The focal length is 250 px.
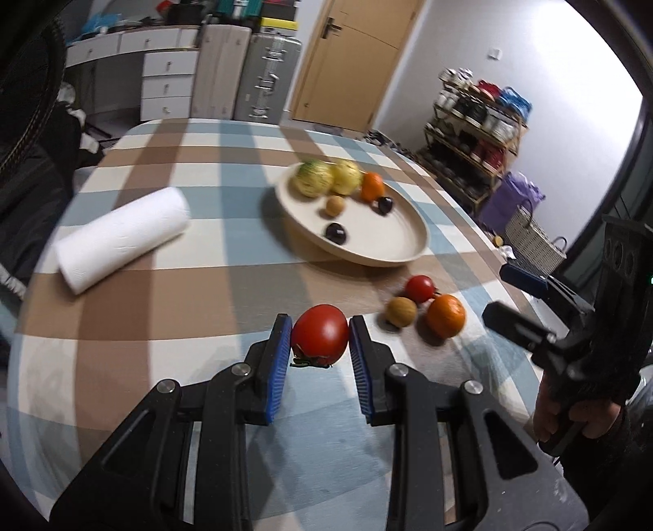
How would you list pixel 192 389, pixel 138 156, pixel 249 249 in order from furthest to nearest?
1. pixel 138 156
2. pixel 249 249
3. pixel 192 389

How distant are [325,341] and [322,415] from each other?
0.07 m

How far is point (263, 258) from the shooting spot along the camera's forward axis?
220 millimetres

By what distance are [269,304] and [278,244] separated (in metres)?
0.07

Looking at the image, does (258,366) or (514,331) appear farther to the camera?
(514,331)

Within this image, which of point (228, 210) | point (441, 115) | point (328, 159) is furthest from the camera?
point (441, 115)

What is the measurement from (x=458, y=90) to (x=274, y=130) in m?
1.59

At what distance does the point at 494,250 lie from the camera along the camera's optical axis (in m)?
0.41

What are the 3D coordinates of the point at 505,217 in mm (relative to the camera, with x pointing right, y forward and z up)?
(1040, 1105, 216)

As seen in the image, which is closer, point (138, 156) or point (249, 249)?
point (249, 249)

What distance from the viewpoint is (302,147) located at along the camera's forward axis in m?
0.44

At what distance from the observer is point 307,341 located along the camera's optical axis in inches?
4.23

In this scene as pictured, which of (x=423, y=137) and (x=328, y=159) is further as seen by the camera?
(x=423, y=137)

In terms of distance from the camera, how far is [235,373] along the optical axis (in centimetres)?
7.4

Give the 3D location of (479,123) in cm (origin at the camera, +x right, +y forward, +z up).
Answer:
(100.2, 116.7, 83.1)

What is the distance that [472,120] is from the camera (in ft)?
3.87

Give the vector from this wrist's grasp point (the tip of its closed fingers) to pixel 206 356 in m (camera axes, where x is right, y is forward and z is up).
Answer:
(-0.074, 0.013, -0.031)

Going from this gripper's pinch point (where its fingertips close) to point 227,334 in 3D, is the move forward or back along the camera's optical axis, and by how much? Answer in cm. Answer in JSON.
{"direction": "forward", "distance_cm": 3.0}

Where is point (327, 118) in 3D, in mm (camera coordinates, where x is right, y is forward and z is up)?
(75, 2174, 1331)

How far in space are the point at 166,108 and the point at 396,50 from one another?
2.08 meters

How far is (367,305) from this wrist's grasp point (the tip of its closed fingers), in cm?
9.8

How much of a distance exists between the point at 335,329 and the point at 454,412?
0.07 m

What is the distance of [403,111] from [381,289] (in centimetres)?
241.1

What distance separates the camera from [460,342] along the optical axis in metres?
0.22

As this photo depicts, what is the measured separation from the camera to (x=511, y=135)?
1.03 meters

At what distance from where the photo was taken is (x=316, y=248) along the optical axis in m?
0.25

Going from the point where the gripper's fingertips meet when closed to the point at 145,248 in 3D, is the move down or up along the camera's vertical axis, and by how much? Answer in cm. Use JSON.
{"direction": "up", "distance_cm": 4.1}
